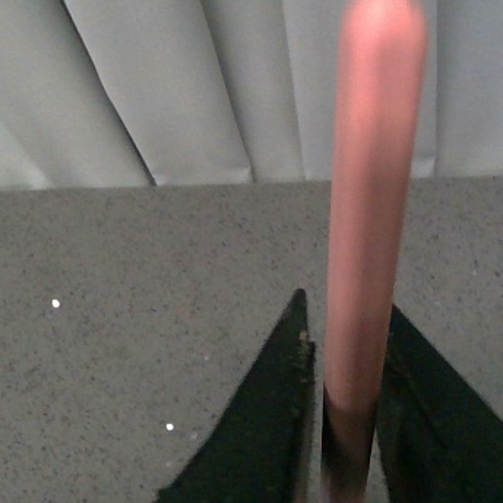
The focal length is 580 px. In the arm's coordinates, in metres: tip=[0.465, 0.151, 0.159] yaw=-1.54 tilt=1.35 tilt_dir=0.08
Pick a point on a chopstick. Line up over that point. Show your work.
Chopstick: pixel (372, 212)
Spot straight below the gripper: below the picture
Error right in the picture ≈ 0.010 m
Error up in the picture ≈ -0.012 m (as if seen from straight overhead; perspective puts the point's pixel above the landing spot)
Picture right, in the arm's axes = (cos(yaw), sin(yaw)) = (cos(-1.54), sin(-1.54)) = (0.031, -1.000)
Picture up, in the arm's axes = (-sin(yaw), cos(yaw)) = (1.000, 0.031)
Move = error right × picture right + error up × picture up = 0.010 × (0.031, -1.000) + (-0.012) × (1.000, 0.031) = (-0.012, -0.010) m
New position = tip + move = (0.465, 0.151) + (-0.012, -0.010) = (0.453, 0.141) m
Length of the move = √((-0.012)² + (-0.010)²) = 0.016 m
Lined up before the move (within 0.02 m)? 0.016 < 0.02, so yes
